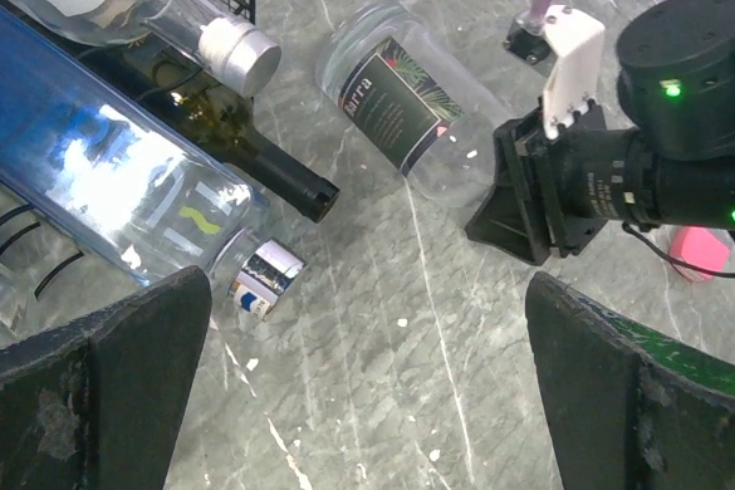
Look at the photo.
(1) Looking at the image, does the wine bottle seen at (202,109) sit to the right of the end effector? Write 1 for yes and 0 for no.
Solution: 0
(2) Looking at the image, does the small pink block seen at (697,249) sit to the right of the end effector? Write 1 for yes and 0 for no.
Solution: 1
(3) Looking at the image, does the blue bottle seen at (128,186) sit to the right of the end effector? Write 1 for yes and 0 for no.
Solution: 0
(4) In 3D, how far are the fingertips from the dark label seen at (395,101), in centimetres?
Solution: 26.3 cm.
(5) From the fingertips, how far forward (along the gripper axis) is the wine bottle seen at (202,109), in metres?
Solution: 0.198 m.
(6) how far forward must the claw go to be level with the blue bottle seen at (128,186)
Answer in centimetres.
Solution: 6.9 cm.
